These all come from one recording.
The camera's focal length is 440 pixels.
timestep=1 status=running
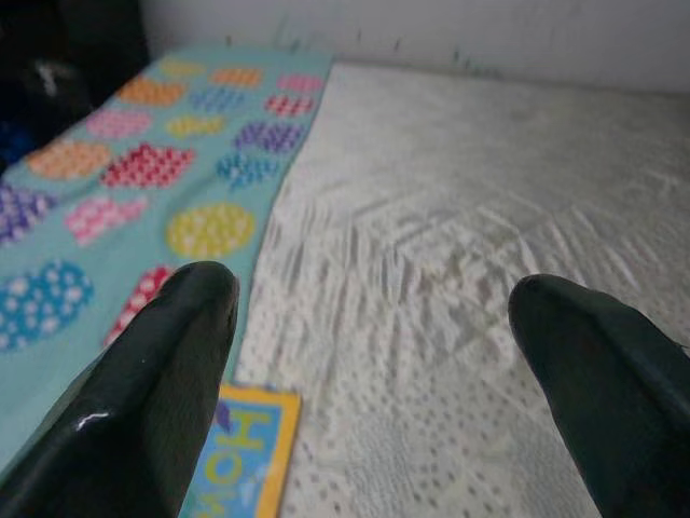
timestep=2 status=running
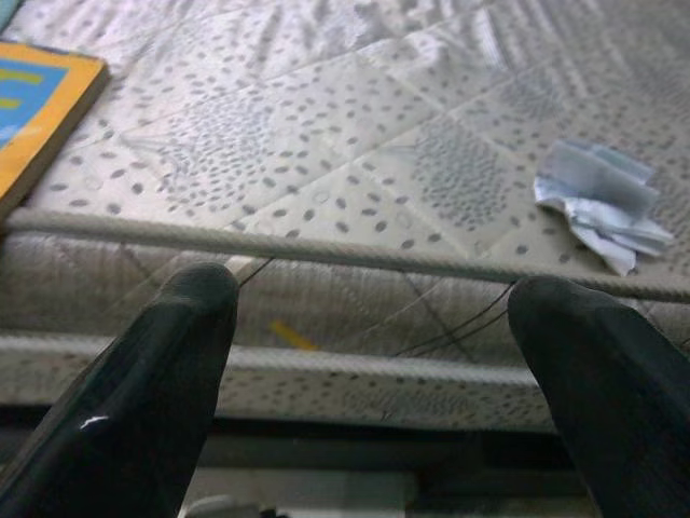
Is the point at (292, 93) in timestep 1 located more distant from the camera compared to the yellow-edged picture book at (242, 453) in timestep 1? Yes.
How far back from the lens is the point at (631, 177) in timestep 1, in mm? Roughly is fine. 927
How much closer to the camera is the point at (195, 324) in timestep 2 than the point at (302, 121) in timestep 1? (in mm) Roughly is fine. 928
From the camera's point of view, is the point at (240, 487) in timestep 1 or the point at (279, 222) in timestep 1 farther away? point at (279, 222) in timestep 1
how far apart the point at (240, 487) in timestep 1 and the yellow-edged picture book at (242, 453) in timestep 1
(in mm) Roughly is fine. 30
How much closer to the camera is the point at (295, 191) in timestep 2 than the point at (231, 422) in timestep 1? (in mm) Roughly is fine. 165
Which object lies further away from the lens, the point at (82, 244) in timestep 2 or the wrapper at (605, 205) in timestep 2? wrapper at (605, 205) in timestep 2
